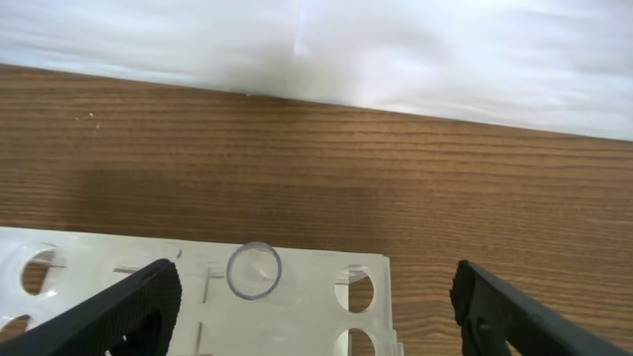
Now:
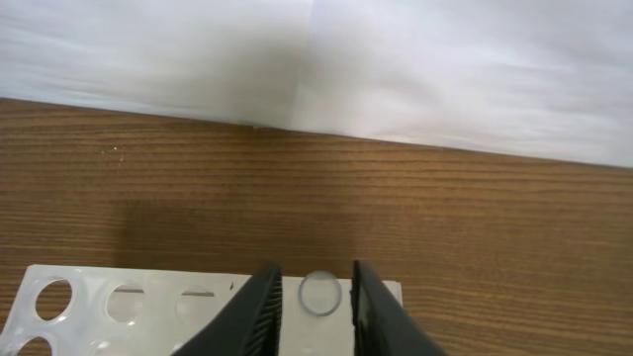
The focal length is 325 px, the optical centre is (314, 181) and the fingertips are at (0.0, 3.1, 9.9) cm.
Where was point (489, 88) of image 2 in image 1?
[505, 44]
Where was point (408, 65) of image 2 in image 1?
[417, 17]
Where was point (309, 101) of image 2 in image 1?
[307, 63]
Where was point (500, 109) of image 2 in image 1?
[517, 71]
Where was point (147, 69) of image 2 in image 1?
[124, 24]
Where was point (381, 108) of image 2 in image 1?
[385, 71]
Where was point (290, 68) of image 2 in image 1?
[286, 23]
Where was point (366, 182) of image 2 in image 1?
[370, 154]
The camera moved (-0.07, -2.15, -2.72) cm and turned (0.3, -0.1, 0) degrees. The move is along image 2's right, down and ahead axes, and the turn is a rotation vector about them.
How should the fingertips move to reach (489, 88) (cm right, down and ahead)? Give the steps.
In image 1: (505, 44)
Lens distortion: small
Without the rotation = (505, 44) rotated by (-0.3, 0.1, 0) degrees = (505, 46)
Shift in y = 46 − 88 = -42 px
Pixels from centre = 46 − 181 = -135 px
Depth = (focal length × move down − pixels from centre × move ahead) / shift = (325 × (-2.15) − (-135) × (-2.72)) / (-42) = (-698.75 − 367.2) / (-42) = -1065.95 / (-42) = 25.4 cm
Right of the camera = (x − centre x) × depth / focal length = (489 − 314) × 25.4 / 325 = 13.7 cm
Down from the camera = (y − centre y) × depth / focal length = (88 − 181) × 25.4 / 325 = -7.3 cm
Offset = (right, down, depth) − fingertips = (13.7, -7.3, 25.4) − (0.0, 3.1, 9.9) = (13.7, -10.4, 15.5) cm
Between the fingers? no
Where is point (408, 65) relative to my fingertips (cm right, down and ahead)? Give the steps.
In image 1: (417, 17)
Lens distortion: small
Without the rotation = (417, 17) rotated by (-0.3, 0.1, 0) degrees = (417, 19)
Shift in y = 19 − 65 = -46 px
Pixels from centre = 19 − 181 = -162 px
Depth = (focal length × move down − pixels from centre × move ahead) / shift = (325 × (-2.15) − (-162) × (-2.72)) / (-46) = (-698.75 − 440.64) / (-46) = -1139.39 / (-46) = 24.8 cm
Right of the camera = (x − centre x) × depth / focal length = (408 − 314) × 24.8 / 325 = 7.2 cm
Down from the camera = (y − centre y) × depth / focal length = (65 − 181) × 24.8 / 325 = -8.9 cm
Offset = (right, down, depth) − fingertips = (7.2, -8.9, 24.8) − (0.0, 3.1, 9.9) = (7.2, -12.0, 14.9) cm
Between the fingers? no
